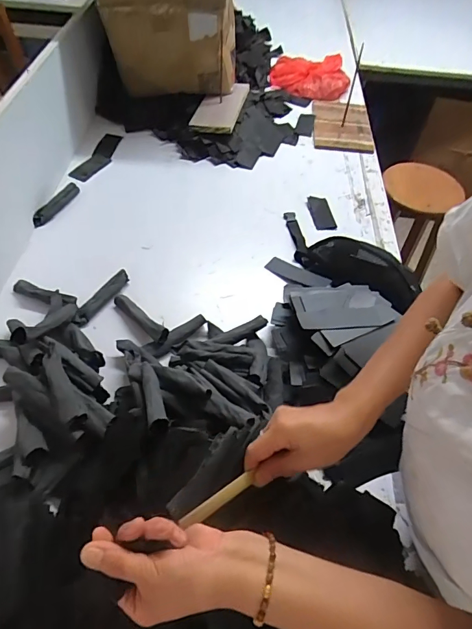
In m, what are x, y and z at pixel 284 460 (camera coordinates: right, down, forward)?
(0.051, 0.153, 0.430)

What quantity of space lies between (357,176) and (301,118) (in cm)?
34.4

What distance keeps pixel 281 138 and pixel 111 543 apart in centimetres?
121.2

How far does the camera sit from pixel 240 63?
147.7 cm

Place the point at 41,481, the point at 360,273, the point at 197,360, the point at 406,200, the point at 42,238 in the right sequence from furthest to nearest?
the point at 406,200
the point at 42,238
the point at 360,273
the point at 197,360
the point at 41,481

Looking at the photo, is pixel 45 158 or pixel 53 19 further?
pixel 53 19

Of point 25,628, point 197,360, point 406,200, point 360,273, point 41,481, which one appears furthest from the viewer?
point 406,200

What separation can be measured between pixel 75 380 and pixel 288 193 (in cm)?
74.1

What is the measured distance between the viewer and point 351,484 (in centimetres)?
65.0

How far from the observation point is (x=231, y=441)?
52.5 centimetres

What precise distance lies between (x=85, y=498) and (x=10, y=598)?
0.136 metres

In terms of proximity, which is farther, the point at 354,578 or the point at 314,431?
the point at 314,431

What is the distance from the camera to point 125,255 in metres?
1.082

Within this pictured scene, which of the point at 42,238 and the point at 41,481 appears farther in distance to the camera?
the point at 42,238

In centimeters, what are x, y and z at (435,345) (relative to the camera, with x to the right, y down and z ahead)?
(16.9, 2.6, 34.7)

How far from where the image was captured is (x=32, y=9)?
71.81 inches

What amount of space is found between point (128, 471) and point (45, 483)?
0.455 ft

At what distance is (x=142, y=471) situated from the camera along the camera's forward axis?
57.7 cm

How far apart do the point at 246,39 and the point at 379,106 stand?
626 millimetres

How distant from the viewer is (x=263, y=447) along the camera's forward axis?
43.0 cm

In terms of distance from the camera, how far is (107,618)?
1.634 ft

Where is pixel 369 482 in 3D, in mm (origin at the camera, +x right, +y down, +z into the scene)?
(221, 277, 674)

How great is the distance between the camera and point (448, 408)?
314mm
